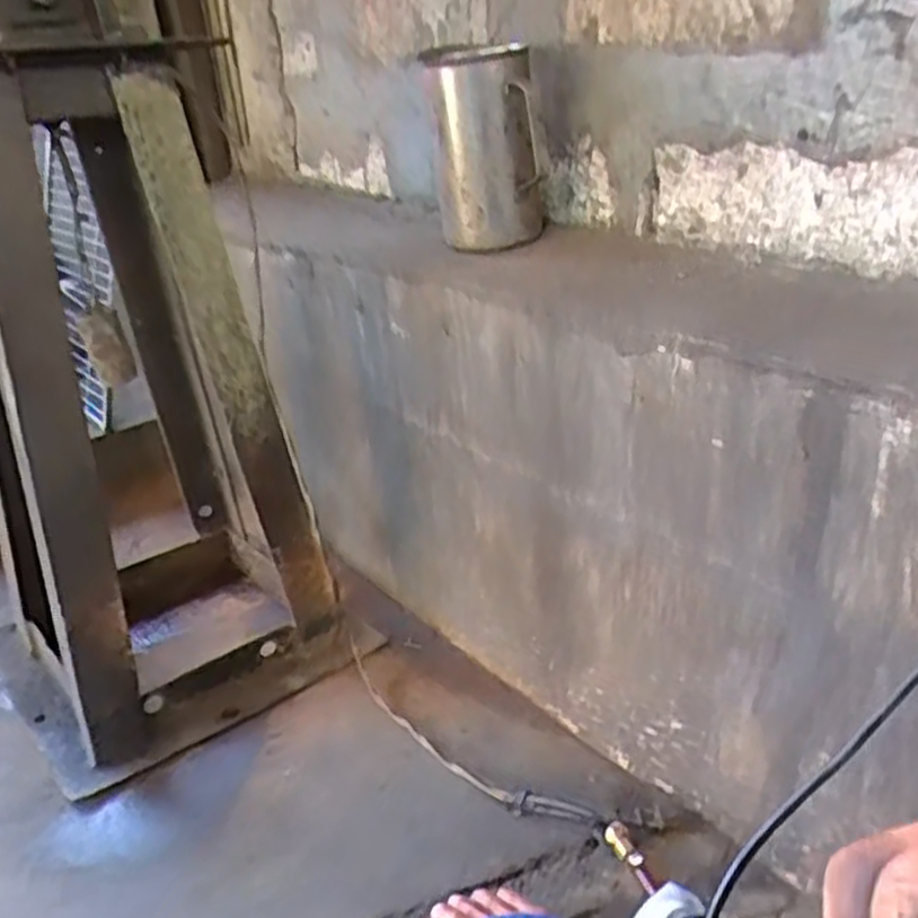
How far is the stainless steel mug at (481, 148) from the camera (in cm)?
95.5
